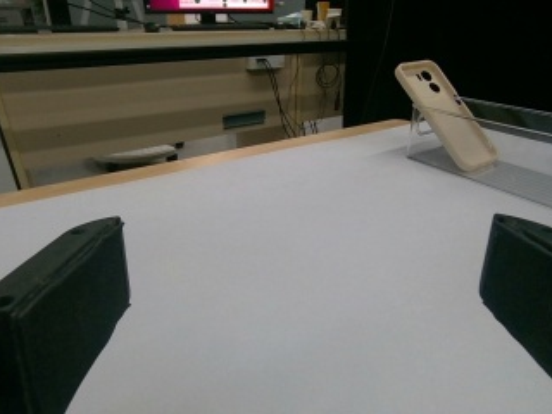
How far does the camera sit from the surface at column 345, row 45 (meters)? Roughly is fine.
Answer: 1.41
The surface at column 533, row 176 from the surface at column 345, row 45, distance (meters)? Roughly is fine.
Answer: 1.13
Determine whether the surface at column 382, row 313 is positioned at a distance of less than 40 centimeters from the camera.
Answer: yes
